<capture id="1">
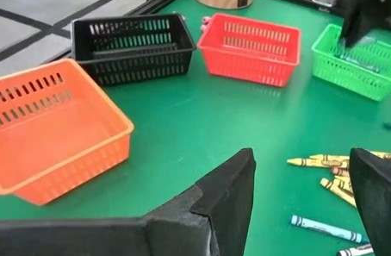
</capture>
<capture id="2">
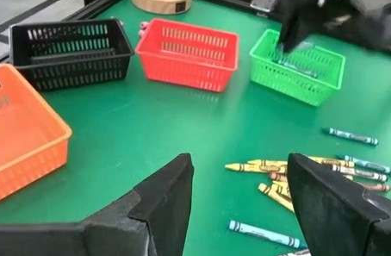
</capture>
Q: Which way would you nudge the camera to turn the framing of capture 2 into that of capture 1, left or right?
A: left
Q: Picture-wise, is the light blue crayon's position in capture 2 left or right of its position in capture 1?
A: left
